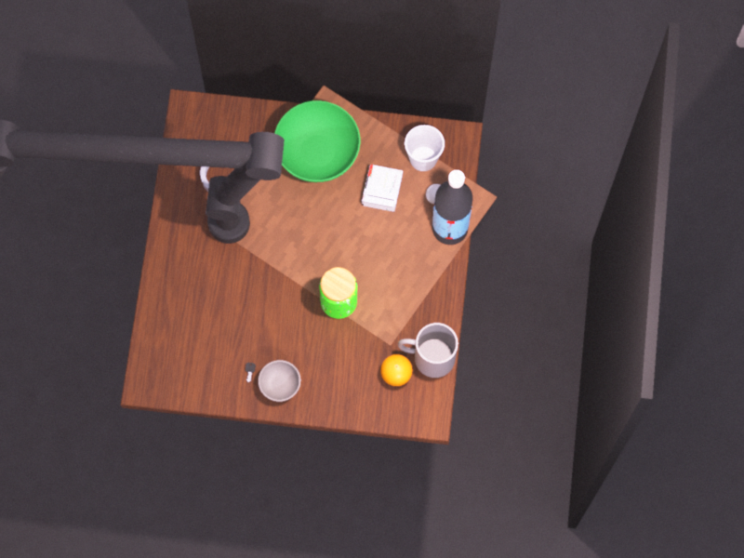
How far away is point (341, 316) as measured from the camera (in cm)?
395.5

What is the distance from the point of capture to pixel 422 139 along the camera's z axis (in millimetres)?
4057

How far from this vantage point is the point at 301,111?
406.4 cm

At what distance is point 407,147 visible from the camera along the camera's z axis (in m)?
4.015

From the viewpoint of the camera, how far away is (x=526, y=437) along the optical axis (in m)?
4.638

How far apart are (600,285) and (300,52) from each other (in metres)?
0.882

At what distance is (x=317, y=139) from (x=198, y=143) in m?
0.503

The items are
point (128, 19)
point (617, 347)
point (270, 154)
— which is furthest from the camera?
point (128, 19)

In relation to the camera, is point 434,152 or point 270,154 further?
point 434,152

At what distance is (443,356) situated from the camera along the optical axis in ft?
12.945

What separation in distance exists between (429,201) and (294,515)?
0.960 metres

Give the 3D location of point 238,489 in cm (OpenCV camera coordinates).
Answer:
(-31.9, 50.4, 459.7)

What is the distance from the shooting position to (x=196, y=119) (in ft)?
13.469

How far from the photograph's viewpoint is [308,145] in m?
4.083

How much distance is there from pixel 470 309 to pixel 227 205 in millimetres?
1060

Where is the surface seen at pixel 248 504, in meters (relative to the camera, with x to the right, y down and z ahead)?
(-0.294, 0.538, 4.586)

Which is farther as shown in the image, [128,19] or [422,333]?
[128,19]
